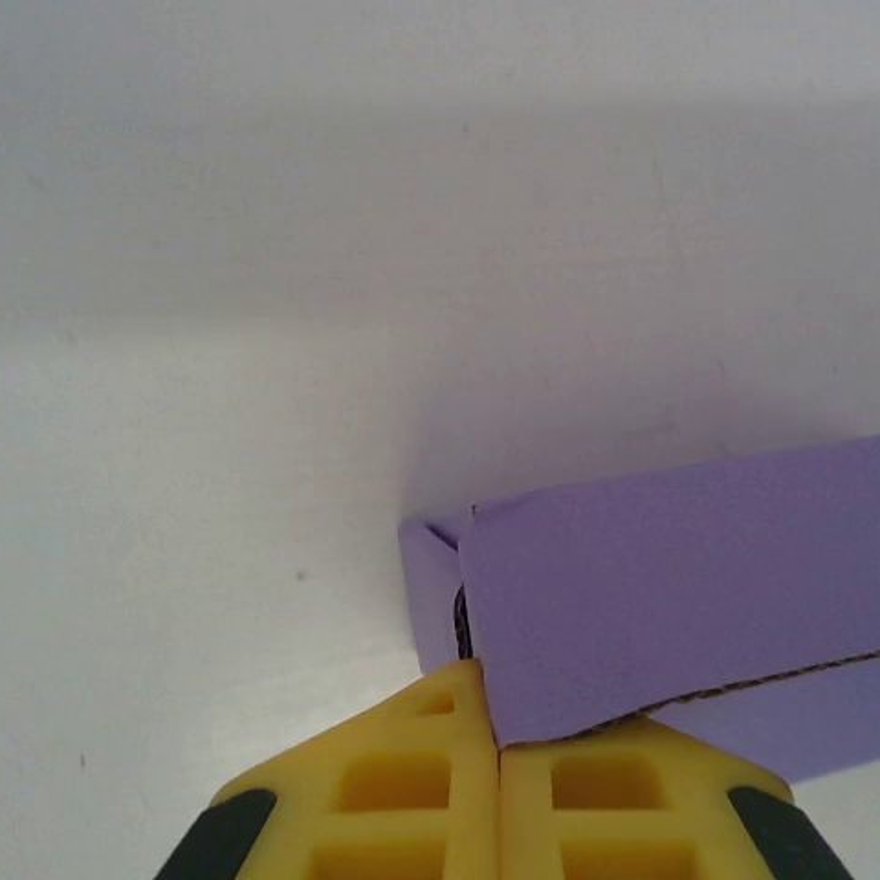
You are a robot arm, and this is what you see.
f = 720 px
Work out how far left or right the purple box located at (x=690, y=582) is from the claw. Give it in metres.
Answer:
In the left-right direction, the purple box located at (x=690, y=582) is displaced from the claw by 0.021 m to the right.
